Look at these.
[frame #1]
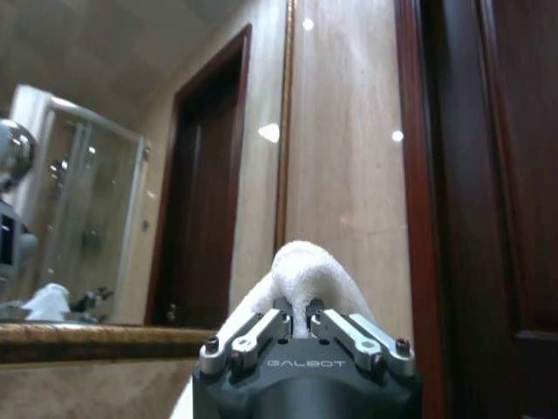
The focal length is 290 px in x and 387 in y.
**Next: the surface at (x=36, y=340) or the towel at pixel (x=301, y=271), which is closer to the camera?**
the towel at pixel (x=301, y=271)

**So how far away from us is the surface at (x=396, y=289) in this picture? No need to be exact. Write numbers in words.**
seven hundred forty-seven millimetres

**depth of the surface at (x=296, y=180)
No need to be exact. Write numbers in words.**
one thousand seventy-five millimetres

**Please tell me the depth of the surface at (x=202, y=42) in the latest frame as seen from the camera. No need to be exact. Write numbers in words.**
one thousand nine hundred eighty-nine millimetres

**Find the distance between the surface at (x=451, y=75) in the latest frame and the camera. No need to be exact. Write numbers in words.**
eight hundred seventy-three millimetres

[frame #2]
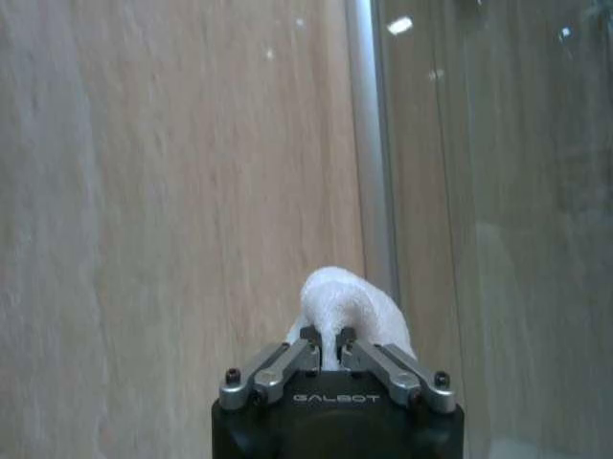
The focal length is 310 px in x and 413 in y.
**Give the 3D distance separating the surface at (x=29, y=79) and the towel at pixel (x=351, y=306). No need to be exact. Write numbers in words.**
two hundred eighteen millimetres

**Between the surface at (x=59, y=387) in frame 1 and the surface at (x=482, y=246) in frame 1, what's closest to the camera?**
the surface at (x=59, y=387) in frame 1

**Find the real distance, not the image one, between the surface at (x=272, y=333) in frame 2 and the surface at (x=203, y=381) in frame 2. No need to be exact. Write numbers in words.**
seventy-eight millimetres

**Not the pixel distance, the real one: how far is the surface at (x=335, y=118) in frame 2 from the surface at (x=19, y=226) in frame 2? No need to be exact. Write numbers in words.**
three hundred thirty-one millimetres

